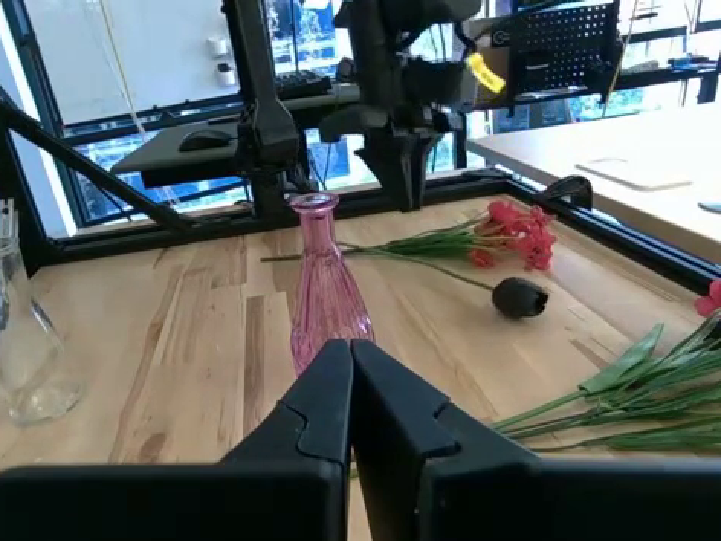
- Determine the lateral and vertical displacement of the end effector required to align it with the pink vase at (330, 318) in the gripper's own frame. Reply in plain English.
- It's 0.9 cm right and 10.5 cm down.
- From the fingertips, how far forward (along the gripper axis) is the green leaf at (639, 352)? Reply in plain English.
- Around 22.8 cm forward.
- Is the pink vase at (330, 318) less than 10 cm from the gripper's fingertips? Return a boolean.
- False
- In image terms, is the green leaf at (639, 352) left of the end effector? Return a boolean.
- False
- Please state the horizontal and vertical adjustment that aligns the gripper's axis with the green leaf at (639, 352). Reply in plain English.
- You'd move 23.8 cm right and 12.6 cm down.
